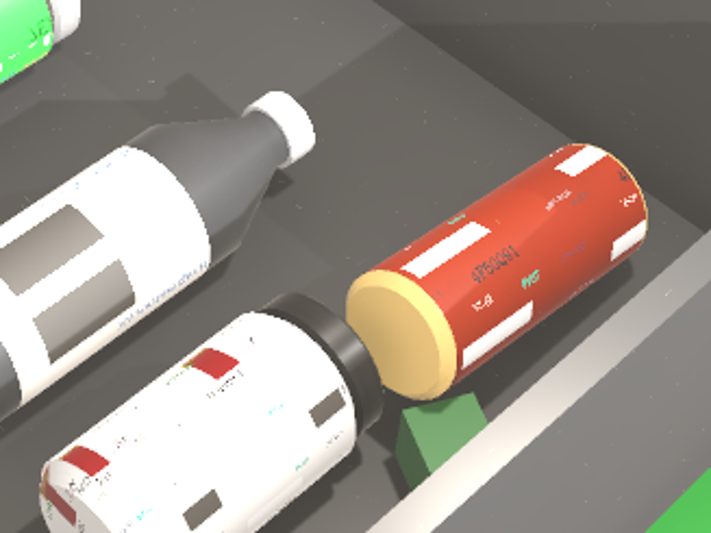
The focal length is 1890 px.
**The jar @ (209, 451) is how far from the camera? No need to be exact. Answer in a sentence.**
The image puts the jar @ (209, 451) at a depth of 65 cm.

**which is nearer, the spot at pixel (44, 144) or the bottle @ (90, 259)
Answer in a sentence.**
Between the spot at pixel (44, 144) and the bottle @ (90, 259), the lens is nearest to the bottle @ (90, 259).

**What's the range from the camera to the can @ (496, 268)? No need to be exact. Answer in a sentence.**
The estimated depth of the can @ (496, 268) from the camera is 71 cm.

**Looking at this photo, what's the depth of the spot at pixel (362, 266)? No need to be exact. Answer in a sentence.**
Seen from the camera, the spot at pixel (362, 266) lies at a depth of 79 cm.

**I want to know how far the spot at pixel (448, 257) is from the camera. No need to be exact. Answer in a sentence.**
The spot at pixel (448, 257) lies at roughly 70 cm from the camera.

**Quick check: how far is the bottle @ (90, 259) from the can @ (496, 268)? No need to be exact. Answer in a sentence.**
Measured in 3D, the distance from the bottle @ (90, 259) to the can @ (496, 268) is 15 cm.

